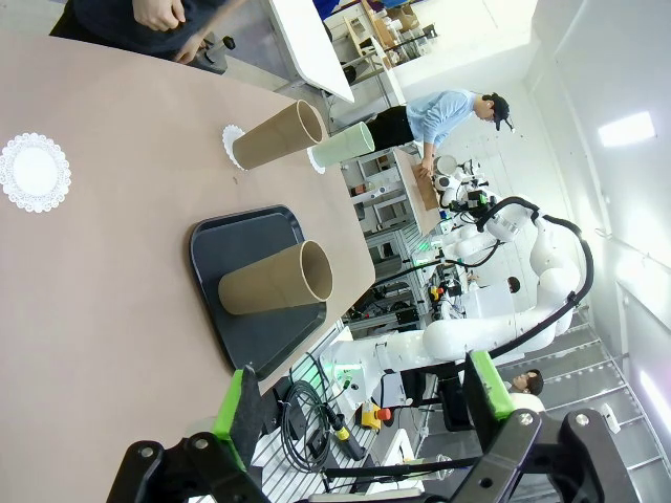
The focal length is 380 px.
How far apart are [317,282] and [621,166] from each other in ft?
13.316

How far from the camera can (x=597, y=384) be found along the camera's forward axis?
3.706m

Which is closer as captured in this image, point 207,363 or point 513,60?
point 207,363

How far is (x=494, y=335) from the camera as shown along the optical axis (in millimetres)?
904

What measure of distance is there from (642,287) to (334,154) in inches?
156.45

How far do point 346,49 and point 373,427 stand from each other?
412.3cm

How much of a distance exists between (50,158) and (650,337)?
481.6 cm

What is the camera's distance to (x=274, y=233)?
73.9cm

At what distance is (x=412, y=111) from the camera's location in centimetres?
248.6

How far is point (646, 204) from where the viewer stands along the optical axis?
276.5cm

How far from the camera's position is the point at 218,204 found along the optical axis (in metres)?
0.612

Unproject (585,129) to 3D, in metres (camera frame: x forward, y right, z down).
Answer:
(3.667, 2.983, -1.511)

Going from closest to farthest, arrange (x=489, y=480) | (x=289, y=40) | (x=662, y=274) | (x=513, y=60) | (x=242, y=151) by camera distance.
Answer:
(x=489, y=480) → (x=242, y=151) → (x=289, y=40) → (x=662, y=274) → (x=513, y=60)

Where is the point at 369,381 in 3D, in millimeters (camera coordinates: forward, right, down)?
(1096, 102, 379)

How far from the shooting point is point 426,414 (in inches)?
173.28

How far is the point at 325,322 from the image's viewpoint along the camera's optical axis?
2.725 ft

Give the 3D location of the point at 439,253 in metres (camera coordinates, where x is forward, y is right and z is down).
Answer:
(2.531, 0.712, -0.019)

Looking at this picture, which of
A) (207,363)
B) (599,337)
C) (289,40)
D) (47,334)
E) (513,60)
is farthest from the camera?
(599,337)

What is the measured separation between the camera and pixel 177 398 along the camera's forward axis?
1.425 feet

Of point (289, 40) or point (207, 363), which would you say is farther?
point (289, 40)

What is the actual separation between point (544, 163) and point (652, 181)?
2.507 m

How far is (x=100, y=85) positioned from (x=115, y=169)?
0.133 meters

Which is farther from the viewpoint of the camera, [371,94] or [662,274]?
[371,94]
